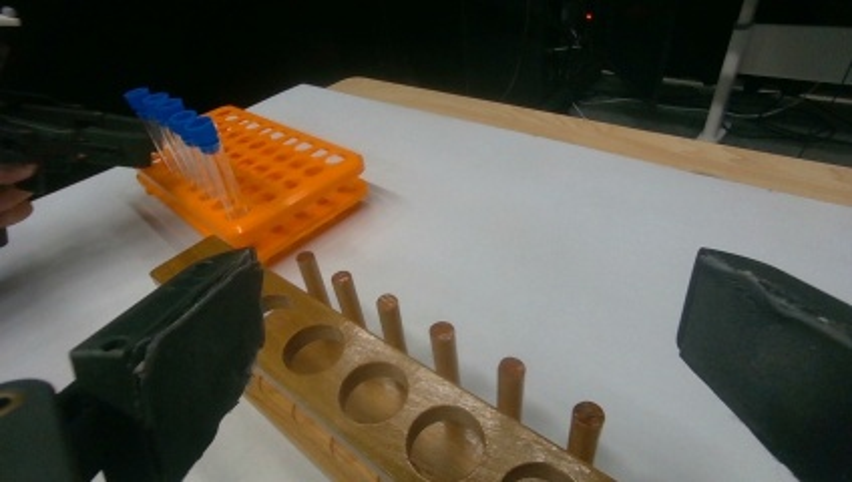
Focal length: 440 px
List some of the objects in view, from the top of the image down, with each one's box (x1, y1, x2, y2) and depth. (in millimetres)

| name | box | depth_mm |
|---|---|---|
| test tube with blue cap | [167, 108, 215, 197] | 273 |
| test tube with blue cap | [171, 110, 223, 201] | 269 |
| test tube with blue cap | [187, 116, 247, 219] | 263 |
| wooden test tube rack | [151, 237, 613, 482] | 149 |

